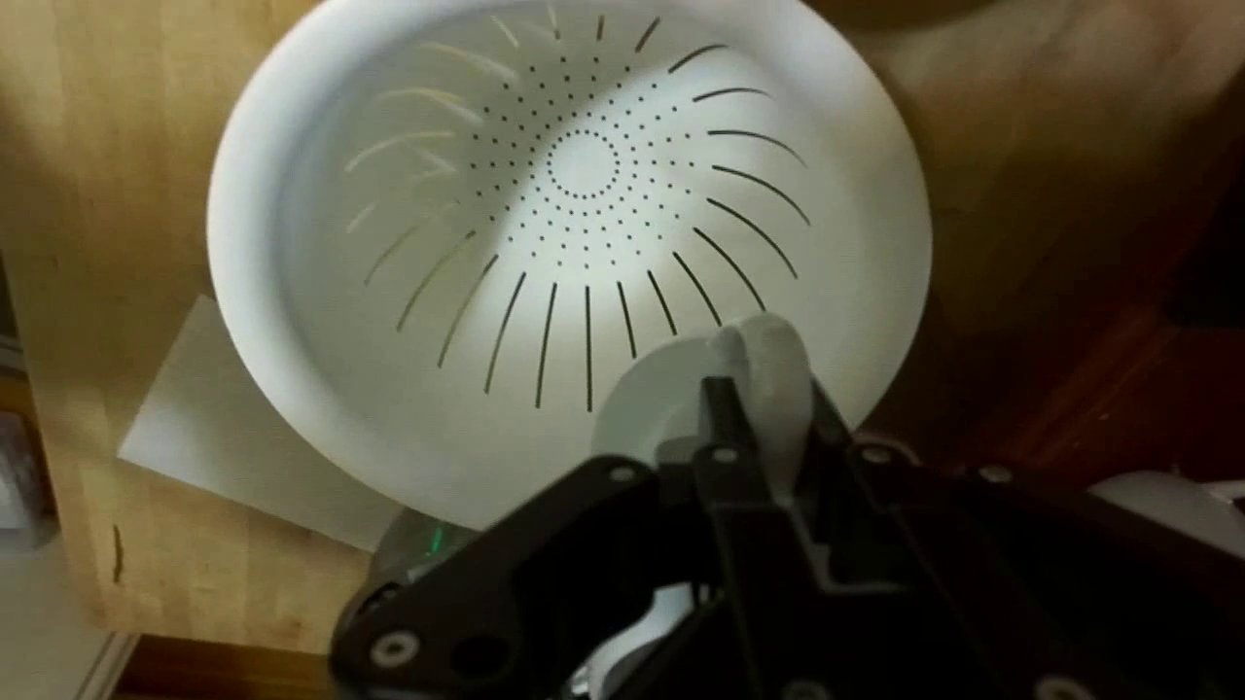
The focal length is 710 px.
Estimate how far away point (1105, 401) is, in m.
0.308
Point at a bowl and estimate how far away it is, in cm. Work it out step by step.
Location: (246, 253)
Edge pixels: (209, 264), (930, 264)
Size in the image = 930 - 209 = 721 px
Physical size ≈ 26.1 cm
Depth = focal length × physical size / size in the image = 710 × 26.1 / 721 = 25.7 cm
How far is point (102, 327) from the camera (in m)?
0.459
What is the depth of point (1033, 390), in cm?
33.0
